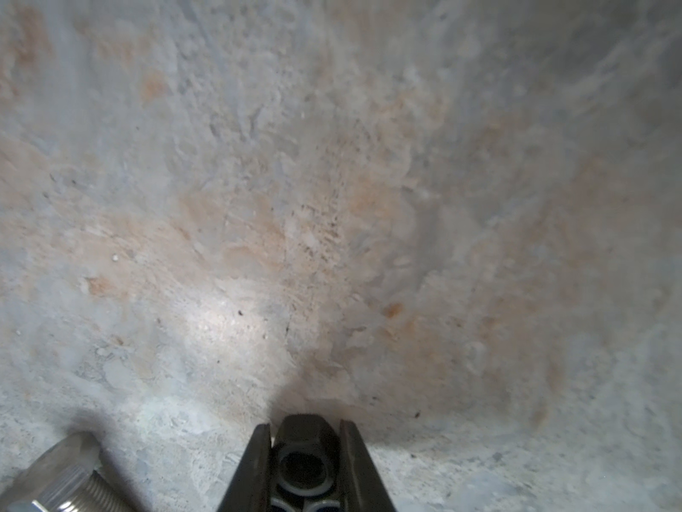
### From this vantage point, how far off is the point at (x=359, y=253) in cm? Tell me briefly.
The point at (x=359, y=253) lies at roughly 8.0 cm from the camera.

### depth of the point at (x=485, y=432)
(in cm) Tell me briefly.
Along the camera's viewing axis, the point at (x=485, y=432) is 9.4 cm out.

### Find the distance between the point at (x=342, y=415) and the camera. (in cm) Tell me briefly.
The point at (x=342, y=415) sits 9.4 cm from the camera.

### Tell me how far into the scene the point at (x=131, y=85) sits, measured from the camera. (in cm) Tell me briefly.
From where the picture was taken, the point at (x=131, y=85) is about 7.0 cm away.

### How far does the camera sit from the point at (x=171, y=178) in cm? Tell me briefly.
Along the camera's viewing axis, the point at (x=171, y=178) is 7.6 cm out.

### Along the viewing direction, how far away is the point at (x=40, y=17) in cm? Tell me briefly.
The camera sees the point at (x=40, y=17) at a depth of 6.6 cm.

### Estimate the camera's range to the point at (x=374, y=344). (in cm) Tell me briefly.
Seen from the camera, the point at (x=374, y=344) lies at a depth of 8.7 cm.

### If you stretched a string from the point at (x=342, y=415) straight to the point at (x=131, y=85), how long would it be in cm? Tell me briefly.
The distance separating the point at (x=342, y=415) and the point at (x=131, y=85) is roughly 10.9 cm.

